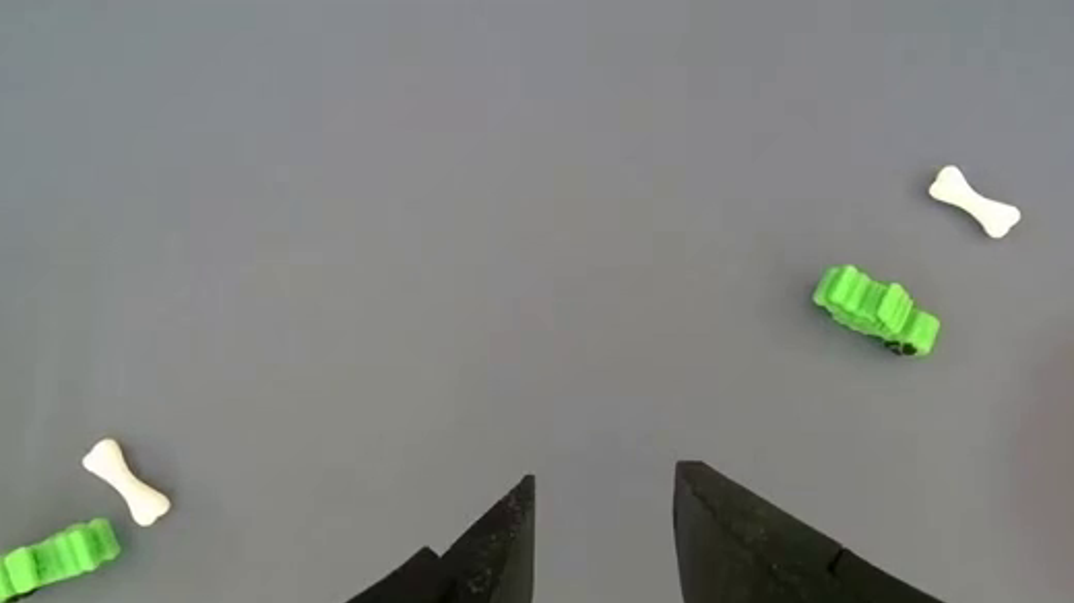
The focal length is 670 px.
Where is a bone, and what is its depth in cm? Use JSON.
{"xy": [124, 480], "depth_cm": 17.3}
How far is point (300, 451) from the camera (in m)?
0.179
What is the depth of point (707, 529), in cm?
8.6
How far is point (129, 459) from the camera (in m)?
0.177
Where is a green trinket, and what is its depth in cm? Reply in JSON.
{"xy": [876, 308], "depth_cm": 17.2}
